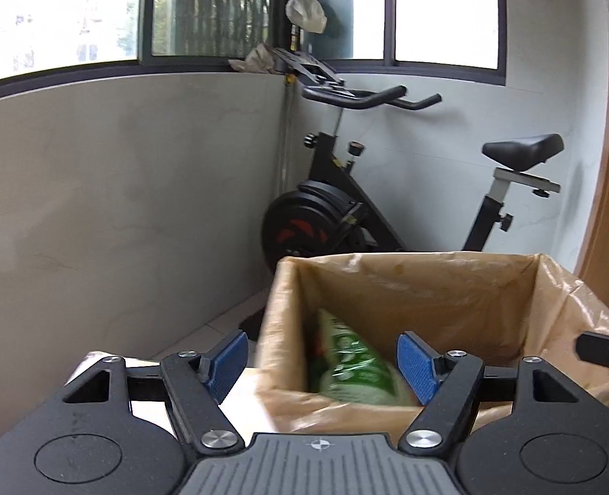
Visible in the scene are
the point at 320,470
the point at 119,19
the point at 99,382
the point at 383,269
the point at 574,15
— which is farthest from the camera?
the point at 119,19

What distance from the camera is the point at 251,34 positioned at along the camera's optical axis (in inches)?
51.06

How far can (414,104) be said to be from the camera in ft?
3.43

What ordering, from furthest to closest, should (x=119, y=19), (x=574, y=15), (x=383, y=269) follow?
(x=119, y=19) → (x=574, y=15) → (x=383, y=269)

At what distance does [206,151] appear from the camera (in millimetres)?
1086

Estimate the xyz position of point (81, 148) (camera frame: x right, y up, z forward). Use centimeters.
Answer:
(-60.8, 27.0, 77.1)

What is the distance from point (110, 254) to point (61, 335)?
0.29 meters

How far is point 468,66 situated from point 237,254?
1.09 m

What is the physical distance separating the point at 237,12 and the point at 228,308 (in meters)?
1.25

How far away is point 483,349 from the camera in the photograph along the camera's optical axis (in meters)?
0.32

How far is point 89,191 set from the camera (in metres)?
0.82

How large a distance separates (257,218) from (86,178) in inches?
26.81

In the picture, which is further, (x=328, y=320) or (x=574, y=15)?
(x=574, y=15)

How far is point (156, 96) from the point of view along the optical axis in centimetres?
89.8

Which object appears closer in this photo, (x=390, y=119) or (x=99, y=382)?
(x=99, y=382)

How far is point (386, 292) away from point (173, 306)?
3.225 ft

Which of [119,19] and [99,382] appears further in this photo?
[119,19]

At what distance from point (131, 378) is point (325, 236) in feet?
3.38

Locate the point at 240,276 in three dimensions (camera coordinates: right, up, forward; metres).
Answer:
(-0.252, -0.112, 1.347)

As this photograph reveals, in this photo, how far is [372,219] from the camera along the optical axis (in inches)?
43.42

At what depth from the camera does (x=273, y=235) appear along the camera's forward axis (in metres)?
1.24

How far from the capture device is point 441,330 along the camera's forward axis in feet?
1.05

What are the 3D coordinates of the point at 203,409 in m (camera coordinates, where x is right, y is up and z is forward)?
(-0.024, -0.037, 0.071)
